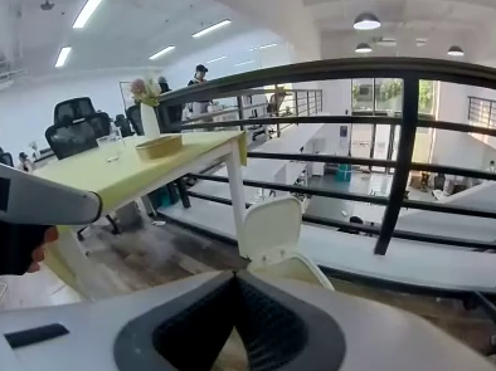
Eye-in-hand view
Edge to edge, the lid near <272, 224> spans 18.6 centimeters.
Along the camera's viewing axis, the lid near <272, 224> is 54.5 centimeters out.
